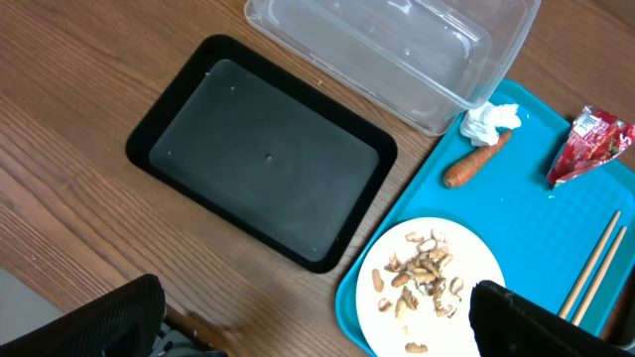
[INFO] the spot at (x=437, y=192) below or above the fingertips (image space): above
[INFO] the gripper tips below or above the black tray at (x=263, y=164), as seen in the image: below
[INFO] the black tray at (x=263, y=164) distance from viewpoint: 397 mm
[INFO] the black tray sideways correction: 67 mm to the left
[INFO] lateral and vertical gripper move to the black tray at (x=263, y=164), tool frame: 67 mm to the left, 86 mm down
